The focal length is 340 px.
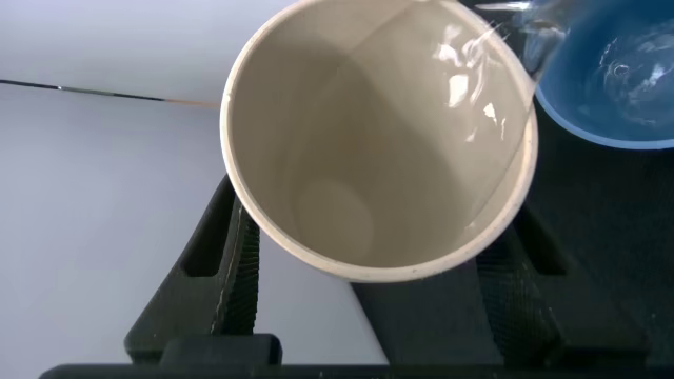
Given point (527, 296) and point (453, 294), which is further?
point (453, 294)

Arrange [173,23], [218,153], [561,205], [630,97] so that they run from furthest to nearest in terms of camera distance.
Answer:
[218,153]
[173,23]
[561,205]
[630,97]

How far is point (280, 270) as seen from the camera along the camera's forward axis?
0.355 metres

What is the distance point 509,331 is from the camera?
83 mm

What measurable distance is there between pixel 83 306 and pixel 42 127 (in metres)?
0.180

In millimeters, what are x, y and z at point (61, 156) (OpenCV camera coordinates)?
(-250, -30, 313)

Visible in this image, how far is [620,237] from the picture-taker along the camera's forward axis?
0.205 m

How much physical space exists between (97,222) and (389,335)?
289mm

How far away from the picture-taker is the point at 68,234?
0.280m

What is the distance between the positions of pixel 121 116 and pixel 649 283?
469 millimetres

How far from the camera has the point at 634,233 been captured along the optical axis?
0.659 ft

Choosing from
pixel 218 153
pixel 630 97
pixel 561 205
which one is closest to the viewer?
pixel 630 97

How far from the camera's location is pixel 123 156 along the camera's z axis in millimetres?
345

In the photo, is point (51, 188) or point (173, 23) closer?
point (51, 188)

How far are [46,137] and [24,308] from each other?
161 millimetres

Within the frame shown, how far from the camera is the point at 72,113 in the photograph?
342 millimetres

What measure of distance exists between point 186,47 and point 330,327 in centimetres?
33.2

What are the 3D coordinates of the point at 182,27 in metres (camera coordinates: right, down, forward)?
(-0.150, -0.163, 0.343)

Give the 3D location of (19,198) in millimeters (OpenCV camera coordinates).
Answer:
(-255, 8, 276)

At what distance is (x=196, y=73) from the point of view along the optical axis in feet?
1.308

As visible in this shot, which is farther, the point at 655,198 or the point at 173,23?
the point at 173,23

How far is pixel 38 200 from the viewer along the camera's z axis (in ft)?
0.925

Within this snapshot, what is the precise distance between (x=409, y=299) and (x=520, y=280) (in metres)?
0.254
